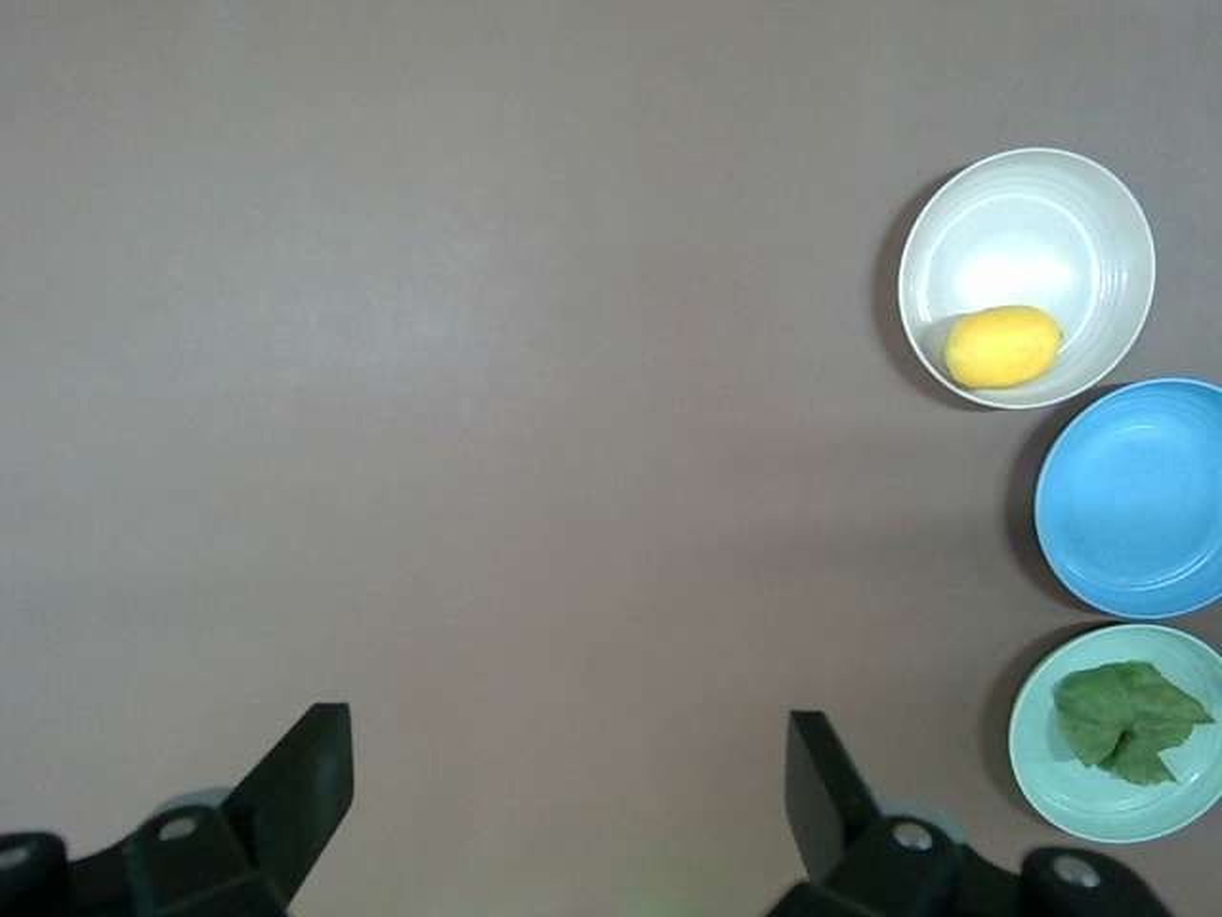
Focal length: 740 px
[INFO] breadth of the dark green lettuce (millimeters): 102
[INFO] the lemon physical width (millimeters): 79
